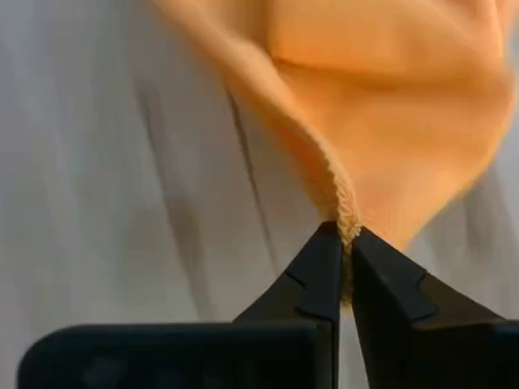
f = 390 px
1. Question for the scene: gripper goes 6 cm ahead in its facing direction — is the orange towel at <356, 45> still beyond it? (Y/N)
Y
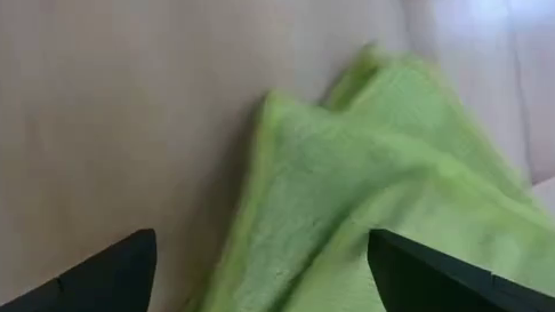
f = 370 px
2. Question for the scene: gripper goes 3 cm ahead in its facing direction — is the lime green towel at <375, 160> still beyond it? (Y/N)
N
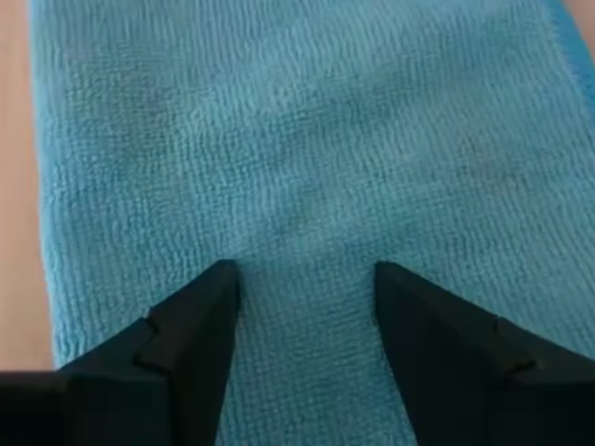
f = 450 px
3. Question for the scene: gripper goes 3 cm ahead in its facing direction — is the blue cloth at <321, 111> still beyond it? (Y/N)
N
